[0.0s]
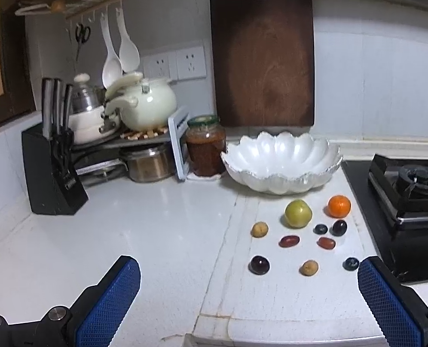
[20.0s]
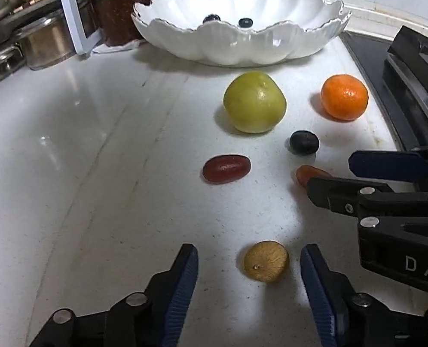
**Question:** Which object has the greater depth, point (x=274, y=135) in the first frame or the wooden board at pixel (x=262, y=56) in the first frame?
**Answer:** Point (x=274, y=135) in the first frame, it's more distant.

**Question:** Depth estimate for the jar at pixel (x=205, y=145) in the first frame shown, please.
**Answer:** Somewhere near 63.1 cm.

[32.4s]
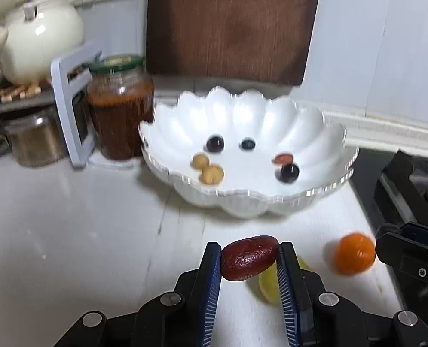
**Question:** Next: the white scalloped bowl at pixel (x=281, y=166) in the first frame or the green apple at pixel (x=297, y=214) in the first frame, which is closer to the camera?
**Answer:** Going with the green apple.

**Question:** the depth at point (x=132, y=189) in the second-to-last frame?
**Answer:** Point (x=132, y=189) in the second-to-last frame sits about 18.4 cm away.

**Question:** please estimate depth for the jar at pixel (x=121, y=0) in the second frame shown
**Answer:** 30.7 cm from the camera.

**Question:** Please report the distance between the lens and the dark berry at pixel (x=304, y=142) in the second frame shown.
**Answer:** 18.4 cm from the camera.

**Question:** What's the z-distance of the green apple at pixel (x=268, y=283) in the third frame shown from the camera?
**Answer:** Its depth is about 19.6 cm.

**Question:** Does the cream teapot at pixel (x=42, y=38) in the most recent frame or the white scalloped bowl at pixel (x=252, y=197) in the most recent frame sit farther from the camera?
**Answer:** The cream teapot is the farther one.

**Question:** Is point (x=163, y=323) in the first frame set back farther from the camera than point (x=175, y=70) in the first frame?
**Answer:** No

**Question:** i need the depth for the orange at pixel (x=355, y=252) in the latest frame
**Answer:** 22.0 cm.

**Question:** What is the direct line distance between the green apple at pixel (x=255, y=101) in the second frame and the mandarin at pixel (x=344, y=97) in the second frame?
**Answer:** They're about 8.2 cm apart.

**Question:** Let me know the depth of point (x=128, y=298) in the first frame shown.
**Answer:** I'd say 9.7 cm.

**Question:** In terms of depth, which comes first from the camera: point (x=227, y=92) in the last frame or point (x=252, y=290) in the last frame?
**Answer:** Point (x=252, y=290) in the last frame, it seems.

